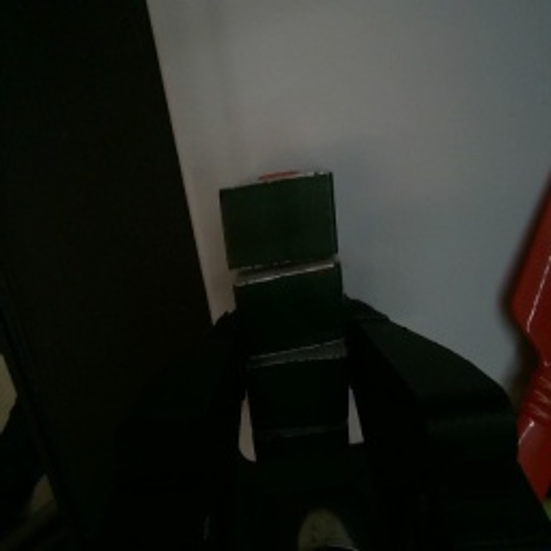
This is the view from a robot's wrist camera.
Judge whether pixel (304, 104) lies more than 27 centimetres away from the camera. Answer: no
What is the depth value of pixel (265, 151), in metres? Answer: Roughly 0.162 metres from the viewpoint.
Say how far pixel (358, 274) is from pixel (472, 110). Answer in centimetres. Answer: I get 7.7 centimetres.
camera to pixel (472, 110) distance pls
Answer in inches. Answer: I'd estimate 6.1 inches.
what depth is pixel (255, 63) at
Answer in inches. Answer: Roughly 6.1 inches from the viewpoint.
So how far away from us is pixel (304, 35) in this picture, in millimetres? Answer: Pixel (304, 35) sits about 152 millimetres away.
